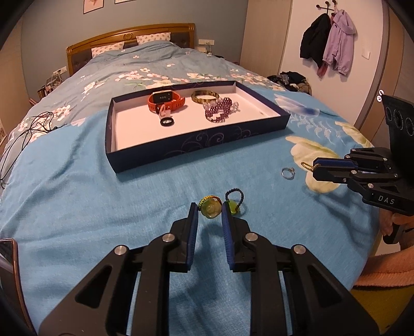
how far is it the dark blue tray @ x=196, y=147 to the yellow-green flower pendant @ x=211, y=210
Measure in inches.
Approximately 4.1 inches.

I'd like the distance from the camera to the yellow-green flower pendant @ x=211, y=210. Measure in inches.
Depth: 4.9 inches.

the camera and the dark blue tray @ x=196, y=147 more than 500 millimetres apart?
No

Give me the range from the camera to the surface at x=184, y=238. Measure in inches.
The depth is 3.2 inches.

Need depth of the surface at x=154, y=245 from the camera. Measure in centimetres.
The surface at x=154, y=245 sits about 7.2 centimetres away.

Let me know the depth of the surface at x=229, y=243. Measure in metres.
Close to 0.079 metres.

